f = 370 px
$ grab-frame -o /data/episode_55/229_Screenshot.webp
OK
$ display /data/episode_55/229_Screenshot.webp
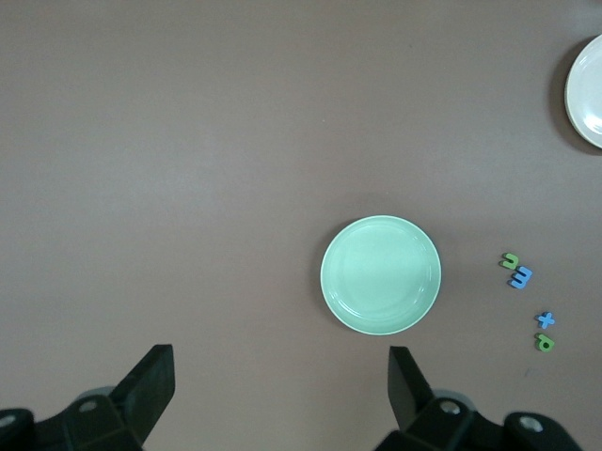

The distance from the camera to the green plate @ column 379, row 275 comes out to 24 in.
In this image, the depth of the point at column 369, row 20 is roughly 23 in.
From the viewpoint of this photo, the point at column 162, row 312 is 24 in away.
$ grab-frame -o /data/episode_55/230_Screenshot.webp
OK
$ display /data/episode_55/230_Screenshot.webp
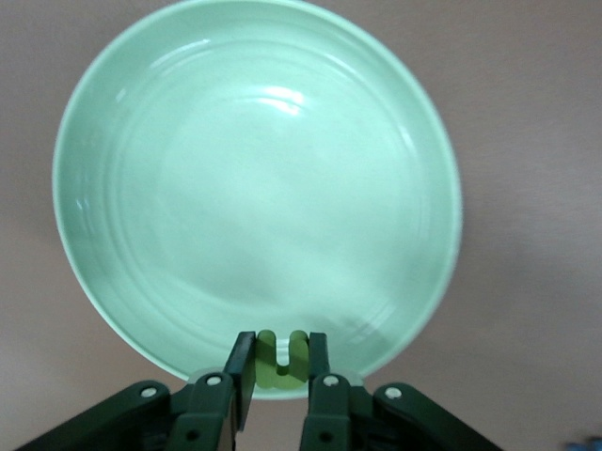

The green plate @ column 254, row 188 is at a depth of 8 in.
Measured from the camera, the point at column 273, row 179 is 7 in away.
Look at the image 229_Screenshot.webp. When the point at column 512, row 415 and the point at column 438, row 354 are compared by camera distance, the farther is the point at column 438, row 354.
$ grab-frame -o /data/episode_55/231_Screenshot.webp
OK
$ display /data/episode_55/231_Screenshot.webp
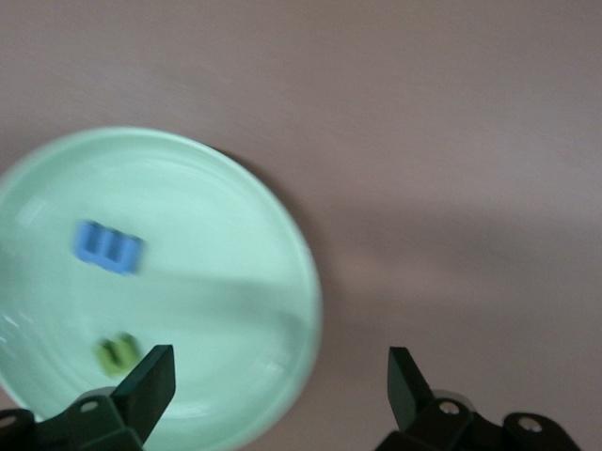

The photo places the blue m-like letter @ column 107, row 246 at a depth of 8 in.
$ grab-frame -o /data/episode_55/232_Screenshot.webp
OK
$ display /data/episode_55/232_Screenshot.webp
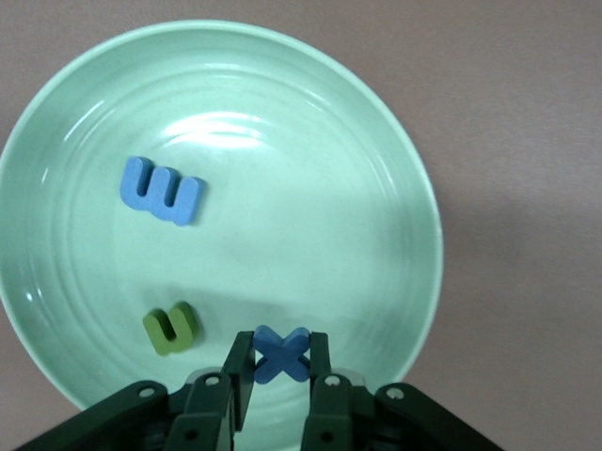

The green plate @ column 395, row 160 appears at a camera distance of 6 in.
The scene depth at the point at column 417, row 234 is 6 in.
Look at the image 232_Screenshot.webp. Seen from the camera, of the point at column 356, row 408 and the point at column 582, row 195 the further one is the point at column 582, row 195.
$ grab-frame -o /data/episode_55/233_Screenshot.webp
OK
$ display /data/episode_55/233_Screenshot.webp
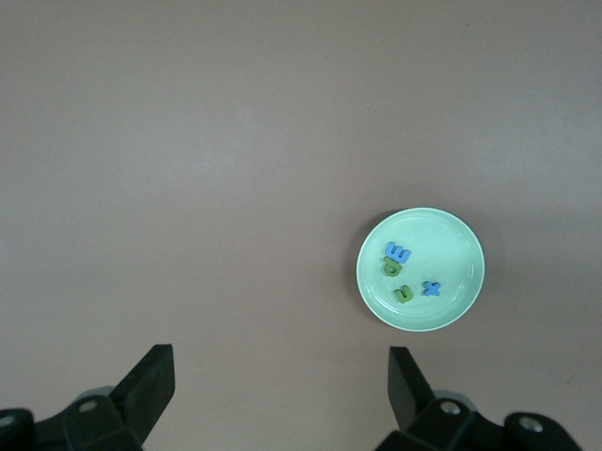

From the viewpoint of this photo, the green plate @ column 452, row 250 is 23 in away.
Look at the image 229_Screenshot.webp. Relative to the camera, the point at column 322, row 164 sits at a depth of 24 in.
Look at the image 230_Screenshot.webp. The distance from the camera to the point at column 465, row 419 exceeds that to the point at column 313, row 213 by 1 in.
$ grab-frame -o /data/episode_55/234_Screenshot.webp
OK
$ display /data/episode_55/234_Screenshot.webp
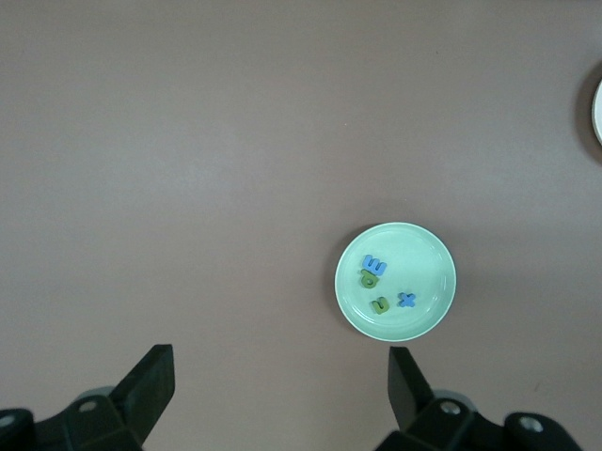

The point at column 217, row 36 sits 23 in from the camera.
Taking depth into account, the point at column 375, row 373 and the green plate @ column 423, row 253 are 9 in apart.
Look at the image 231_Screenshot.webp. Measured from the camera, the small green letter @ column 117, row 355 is 9 in away.
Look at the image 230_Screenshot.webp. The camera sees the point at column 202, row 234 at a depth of 8 in.
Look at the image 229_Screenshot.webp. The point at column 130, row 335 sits 25 in from the camera.
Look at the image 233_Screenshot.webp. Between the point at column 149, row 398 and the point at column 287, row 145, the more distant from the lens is the point at column 287, row 145.
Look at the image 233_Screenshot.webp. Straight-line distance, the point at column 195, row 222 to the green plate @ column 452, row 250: 17 in.
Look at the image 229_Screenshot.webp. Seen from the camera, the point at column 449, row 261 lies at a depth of 25 in.
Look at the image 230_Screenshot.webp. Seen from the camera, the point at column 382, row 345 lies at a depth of 7 in.
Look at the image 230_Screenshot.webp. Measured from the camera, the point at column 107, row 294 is 8 in away.
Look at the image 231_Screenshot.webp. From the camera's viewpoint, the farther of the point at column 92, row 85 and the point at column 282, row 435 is the point at column 282, row 435.
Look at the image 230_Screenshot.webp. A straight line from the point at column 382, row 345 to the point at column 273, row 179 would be 4 in long.
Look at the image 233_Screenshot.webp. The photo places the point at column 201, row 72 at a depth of 23 in.
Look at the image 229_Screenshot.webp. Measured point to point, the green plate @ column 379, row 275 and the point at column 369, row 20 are 17 in apart.
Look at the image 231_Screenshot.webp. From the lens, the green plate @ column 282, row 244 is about 8 in away.
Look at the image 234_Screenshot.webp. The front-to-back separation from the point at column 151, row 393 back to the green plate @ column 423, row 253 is 19 in.
